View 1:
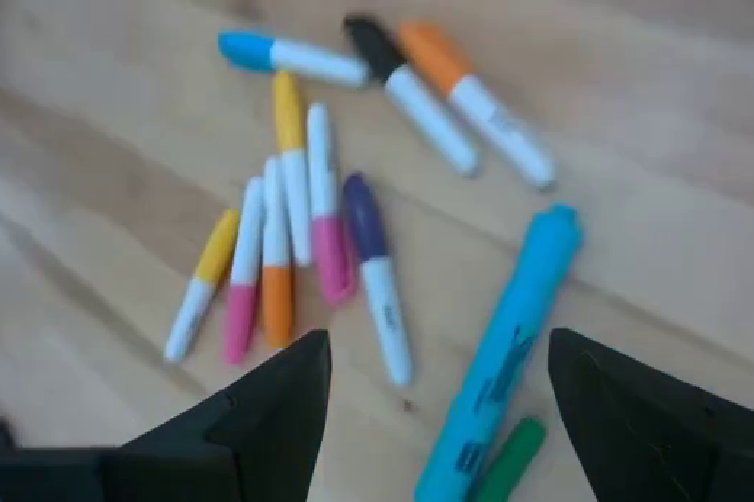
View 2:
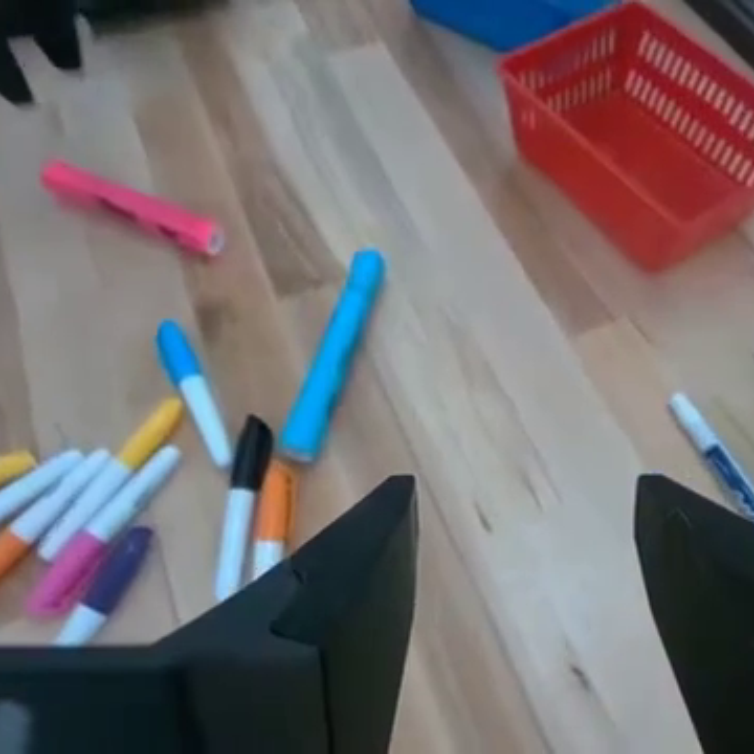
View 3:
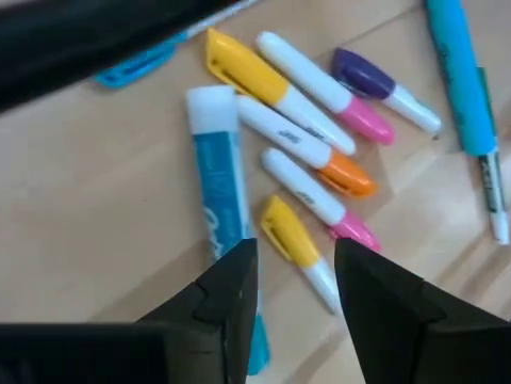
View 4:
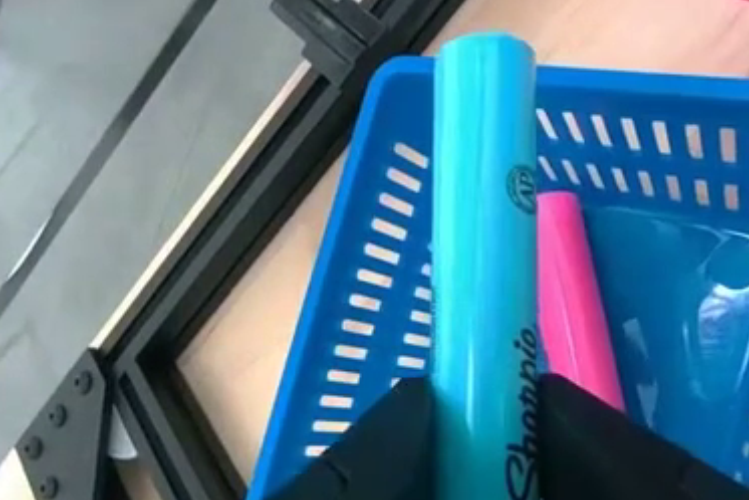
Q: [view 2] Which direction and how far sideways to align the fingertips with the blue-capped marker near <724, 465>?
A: Right: 4.4 in.
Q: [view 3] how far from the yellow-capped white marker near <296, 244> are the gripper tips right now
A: Approx. 2.0 in.
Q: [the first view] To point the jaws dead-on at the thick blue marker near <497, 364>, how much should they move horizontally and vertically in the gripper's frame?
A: Right: 1.0 in and down: 1.3 in.
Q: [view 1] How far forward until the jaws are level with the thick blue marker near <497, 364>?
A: Approx. 1.7 in.
